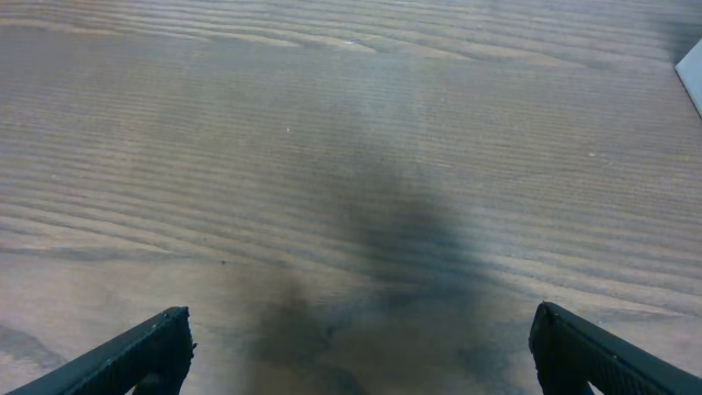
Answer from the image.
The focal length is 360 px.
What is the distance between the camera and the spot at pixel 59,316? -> approx. 18.1 cm
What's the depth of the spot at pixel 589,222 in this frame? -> approx. 20.3 cm
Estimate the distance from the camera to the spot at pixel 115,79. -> approx. 26.9 cm
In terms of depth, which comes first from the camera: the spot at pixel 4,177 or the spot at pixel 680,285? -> the spot at pixel 680,285
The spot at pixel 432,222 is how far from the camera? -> approx. 20.5 cm
